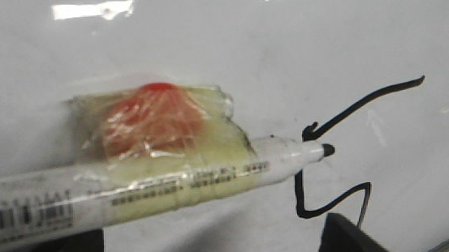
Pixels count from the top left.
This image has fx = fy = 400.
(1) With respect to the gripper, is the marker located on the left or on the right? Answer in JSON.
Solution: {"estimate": "left"}
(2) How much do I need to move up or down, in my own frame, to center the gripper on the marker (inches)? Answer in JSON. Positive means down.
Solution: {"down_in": -1}
